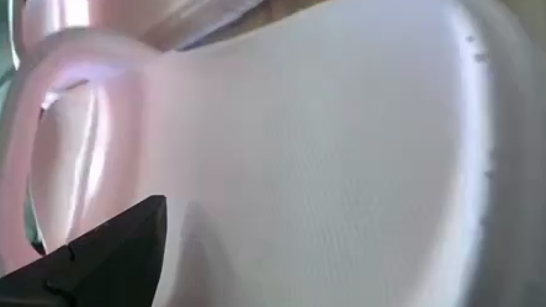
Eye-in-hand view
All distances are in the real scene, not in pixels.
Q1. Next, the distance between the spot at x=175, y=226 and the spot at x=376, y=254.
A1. 0.067 metres

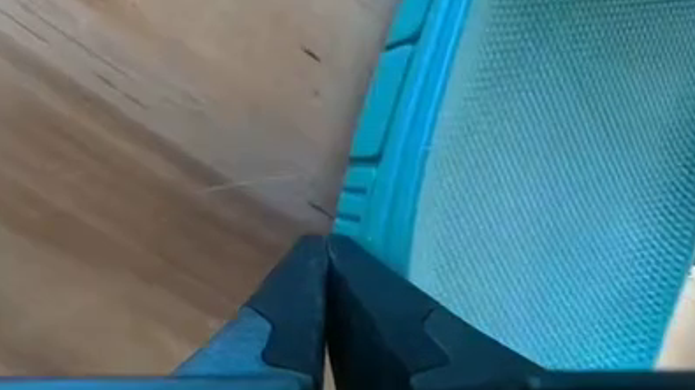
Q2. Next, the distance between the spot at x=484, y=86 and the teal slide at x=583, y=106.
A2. 0.029 metres

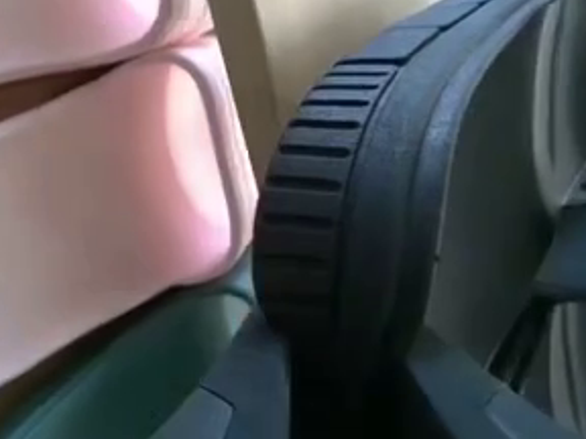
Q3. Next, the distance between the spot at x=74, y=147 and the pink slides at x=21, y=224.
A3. 0.038 metres

